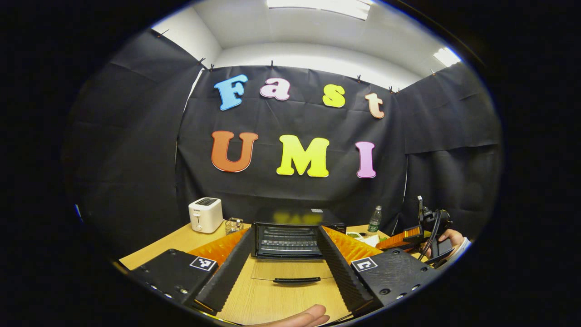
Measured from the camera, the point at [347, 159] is 909 mm away.
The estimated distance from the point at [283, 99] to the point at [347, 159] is 645 mm.
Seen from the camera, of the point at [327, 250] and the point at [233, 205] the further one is the point at [233, 205].
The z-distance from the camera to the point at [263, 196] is 846 mm.
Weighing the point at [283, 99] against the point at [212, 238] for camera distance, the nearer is the point at [212, 238].
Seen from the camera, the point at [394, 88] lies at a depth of 988 mm.
